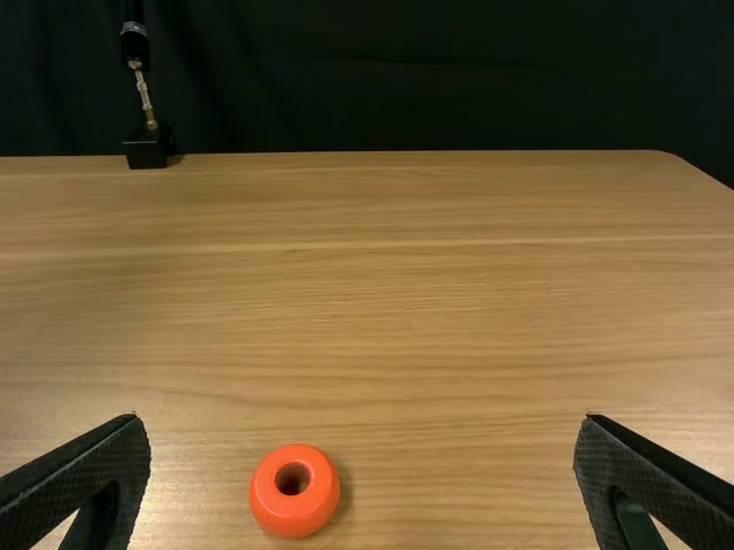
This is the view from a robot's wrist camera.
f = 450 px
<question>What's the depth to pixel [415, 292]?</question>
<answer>Pixel [415, 292] sits about 36.1 cm away.</answer>
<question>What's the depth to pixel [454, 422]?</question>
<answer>Pixel [454, 422] sits about 26.4 cm away.</answer>
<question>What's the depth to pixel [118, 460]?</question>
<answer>Pixel [118, 460] sits about 8.4 cm away.</answer>
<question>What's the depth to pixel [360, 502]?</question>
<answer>Pixel [360, 502] sits about 22.5 cm away.</answer>
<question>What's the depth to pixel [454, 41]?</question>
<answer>Pixel [454, 41] sits about 61.9 cm away.</answer>
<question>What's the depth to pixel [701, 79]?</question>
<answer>Pixel [701, 79] sits about 63.3 cm away.</answer>
